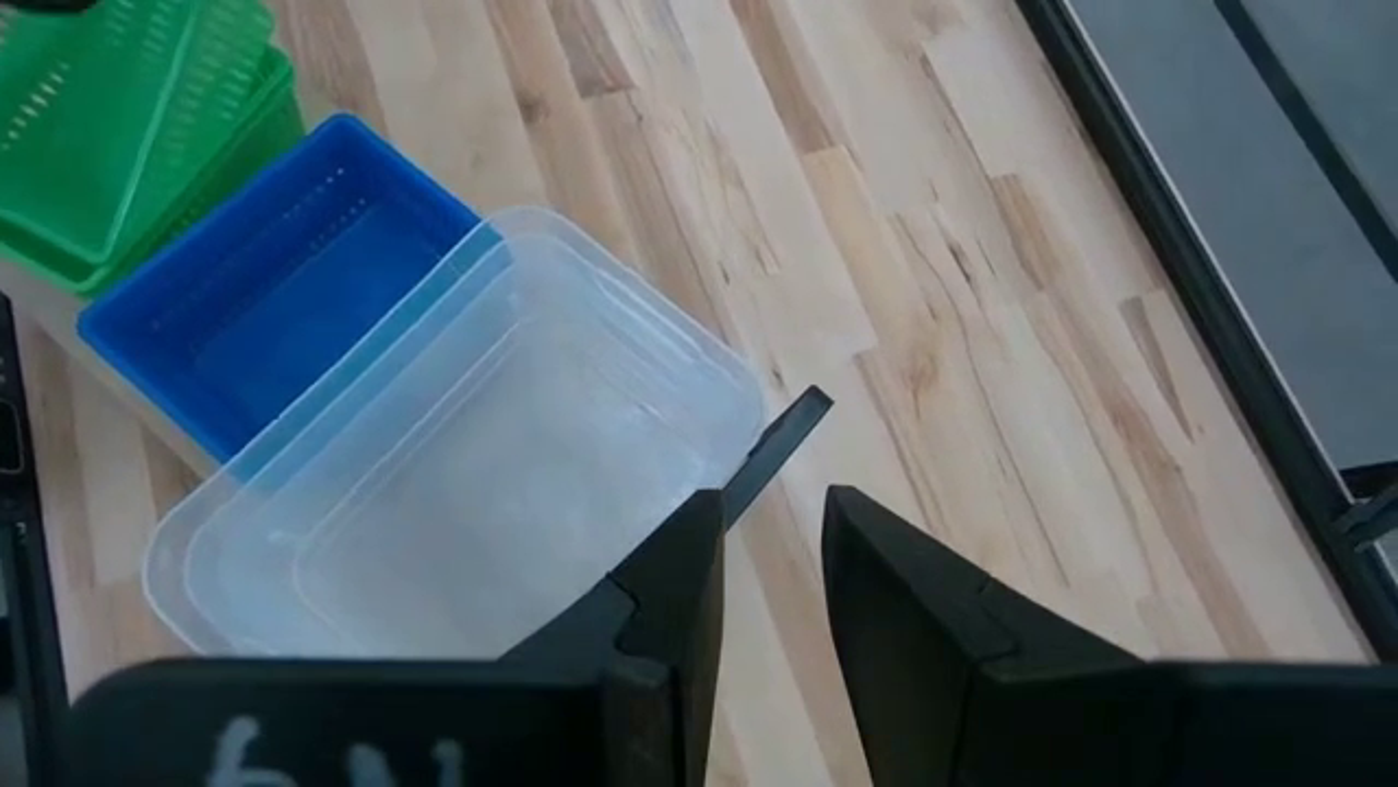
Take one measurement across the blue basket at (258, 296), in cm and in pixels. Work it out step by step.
True size ~ 15.4 cm
Edges: (146, 395), (400, 158)
Size in the image = sqrt((400 - 146)**2 + (395 - 158)**2) = 347 px
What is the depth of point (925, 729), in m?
0.069
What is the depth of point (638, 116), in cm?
50.2
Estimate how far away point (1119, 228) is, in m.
0.519
